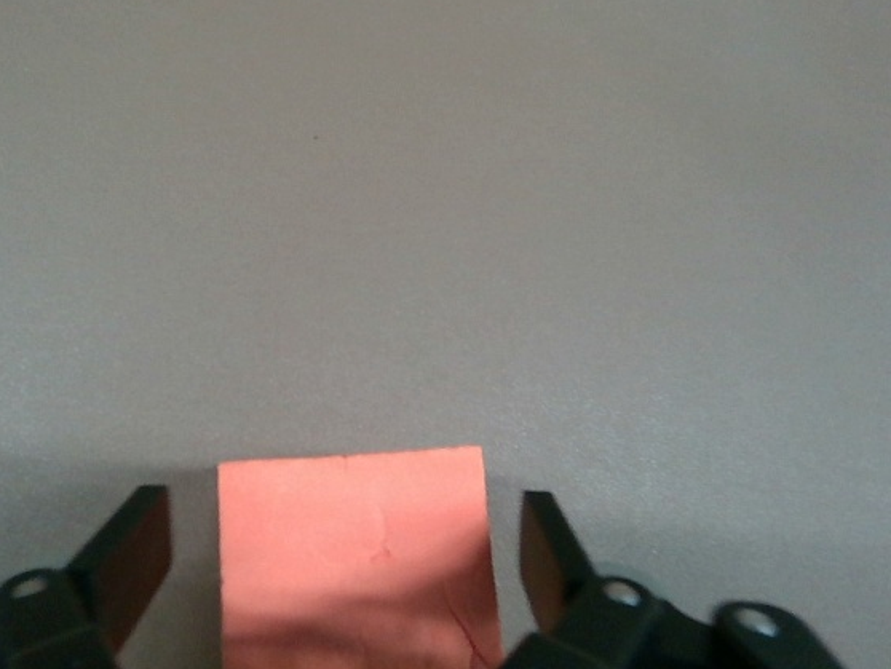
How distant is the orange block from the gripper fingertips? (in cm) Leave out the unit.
3.9
